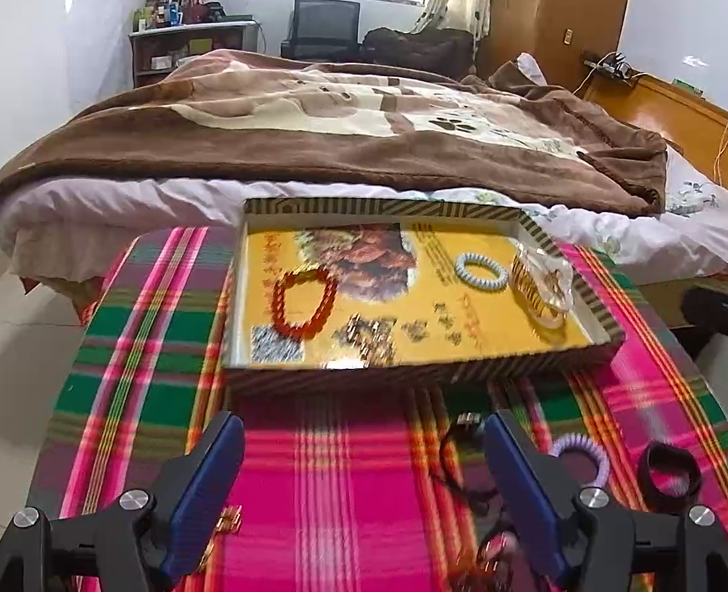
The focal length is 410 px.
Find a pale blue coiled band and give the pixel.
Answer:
(479,270)

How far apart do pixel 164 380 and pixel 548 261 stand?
0.356 meters

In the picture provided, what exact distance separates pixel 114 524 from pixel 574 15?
2.461 m

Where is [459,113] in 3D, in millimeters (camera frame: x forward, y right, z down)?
(1206, 309, -594)

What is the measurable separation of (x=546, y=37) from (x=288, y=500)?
7.552 ft

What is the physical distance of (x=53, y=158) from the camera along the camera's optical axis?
0.515 m

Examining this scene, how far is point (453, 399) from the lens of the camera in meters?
0.280

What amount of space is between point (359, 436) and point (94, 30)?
223.4cm

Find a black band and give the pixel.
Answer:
(670, 477)

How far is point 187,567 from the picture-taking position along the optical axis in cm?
6.6

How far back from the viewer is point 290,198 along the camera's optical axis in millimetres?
417

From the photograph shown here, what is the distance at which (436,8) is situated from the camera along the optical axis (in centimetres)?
216.8

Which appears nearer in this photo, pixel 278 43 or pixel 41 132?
pixel 41 132

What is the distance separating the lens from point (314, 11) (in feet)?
6.946

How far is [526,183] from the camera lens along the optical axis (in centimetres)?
82.2

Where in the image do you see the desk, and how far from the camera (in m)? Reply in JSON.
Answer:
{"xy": [332, 507], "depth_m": 0.209}

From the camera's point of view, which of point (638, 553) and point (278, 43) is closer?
point (638, 553)

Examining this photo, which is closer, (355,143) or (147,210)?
(147,210)

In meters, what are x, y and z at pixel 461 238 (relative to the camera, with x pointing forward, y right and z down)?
(0.451, 0.111, -0.065)

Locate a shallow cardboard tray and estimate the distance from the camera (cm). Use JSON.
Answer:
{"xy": [425, 368], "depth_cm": 26.2}

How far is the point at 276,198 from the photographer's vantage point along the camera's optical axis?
413 millimetres
